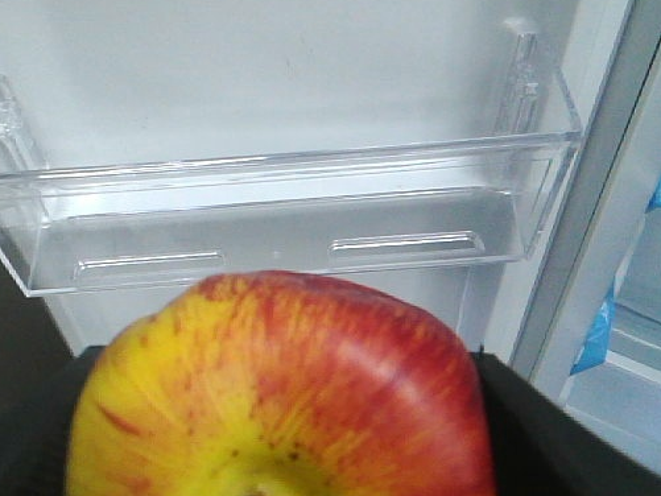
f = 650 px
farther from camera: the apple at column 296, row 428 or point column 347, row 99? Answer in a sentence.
Between the apple at column 296, row 428 and point column 347, row 99, the one lying at greater depth is point column 347, row 99.

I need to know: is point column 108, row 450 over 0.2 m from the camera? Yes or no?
No

